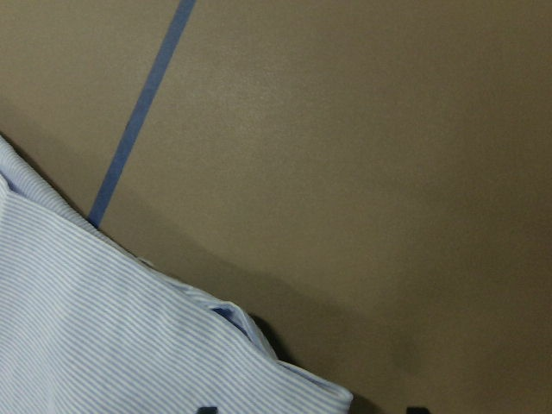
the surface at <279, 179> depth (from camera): 19.6 centimetres.
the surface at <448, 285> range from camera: 16.4 centimetres.
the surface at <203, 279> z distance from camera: 20.3 centimetres.
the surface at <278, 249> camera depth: 19.1 centimetres.
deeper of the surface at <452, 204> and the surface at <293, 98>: The surface at <293, 98>.
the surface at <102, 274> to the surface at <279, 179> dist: 10.7 centimetres.
